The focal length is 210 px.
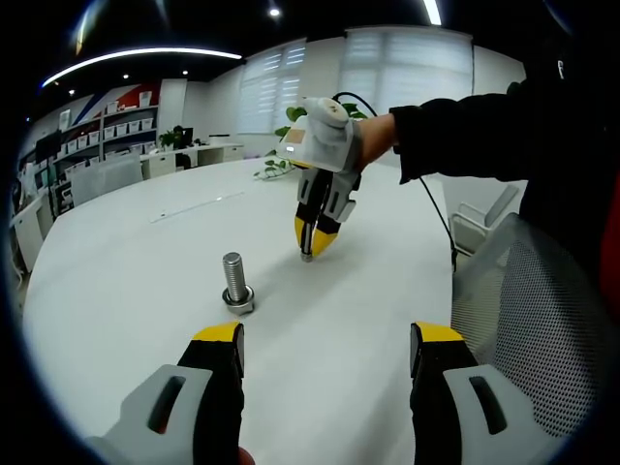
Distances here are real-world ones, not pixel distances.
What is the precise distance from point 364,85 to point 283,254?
2.992 metres

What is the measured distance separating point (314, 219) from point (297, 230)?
29mm

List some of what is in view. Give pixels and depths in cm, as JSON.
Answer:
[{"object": "large bolt", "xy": [235, 281], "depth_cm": 18.2}]

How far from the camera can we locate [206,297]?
0.208 m

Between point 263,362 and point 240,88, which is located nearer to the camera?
point 263,362

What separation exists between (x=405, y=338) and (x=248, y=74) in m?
5.173

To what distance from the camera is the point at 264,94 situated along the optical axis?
325.9cm

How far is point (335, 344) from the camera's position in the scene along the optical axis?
18.2 cm

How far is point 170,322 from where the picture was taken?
16.2cm

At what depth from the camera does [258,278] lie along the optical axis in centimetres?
25.5

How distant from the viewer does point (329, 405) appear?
0.124 meters

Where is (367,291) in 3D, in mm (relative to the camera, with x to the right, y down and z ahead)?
(59, 72, 259)

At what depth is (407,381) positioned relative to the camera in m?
0.144

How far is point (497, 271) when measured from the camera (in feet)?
0.698

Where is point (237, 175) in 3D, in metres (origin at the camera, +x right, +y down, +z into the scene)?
(-0.353, -0.254, 0.776)

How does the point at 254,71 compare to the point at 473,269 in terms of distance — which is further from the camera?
the point at 254,71

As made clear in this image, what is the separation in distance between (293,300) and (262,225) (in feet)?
0.687
